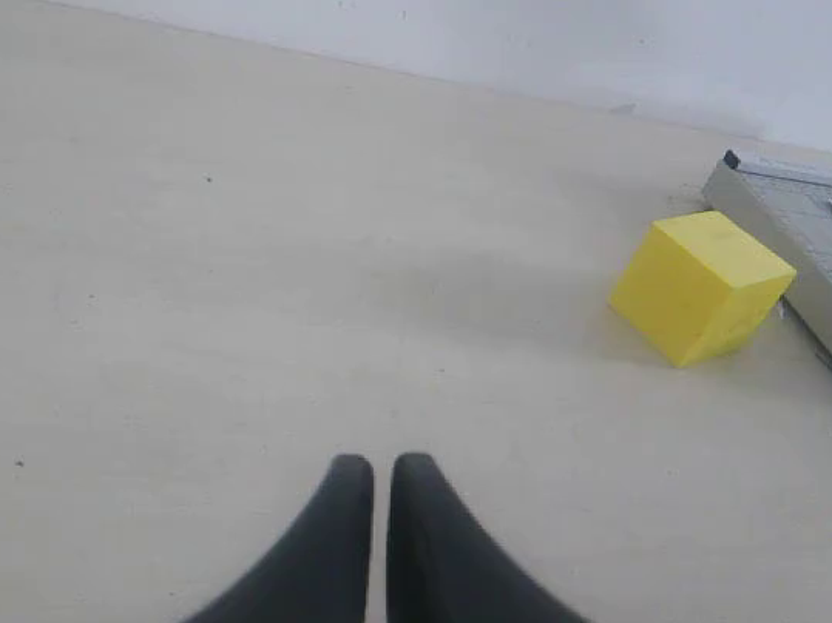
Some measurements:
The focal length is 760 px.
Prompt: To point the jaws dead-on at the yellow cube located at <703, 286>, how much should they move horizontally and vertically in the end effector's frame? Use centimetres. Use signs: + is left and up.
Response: -16.2, -4.5

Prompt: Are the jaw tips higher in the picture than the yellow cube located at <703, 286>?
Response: no

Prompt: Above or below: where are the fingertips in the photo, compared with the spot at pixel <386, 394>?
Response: below

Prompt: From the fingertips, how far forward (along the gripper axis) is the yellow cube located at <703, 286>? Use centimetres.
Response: 28.5

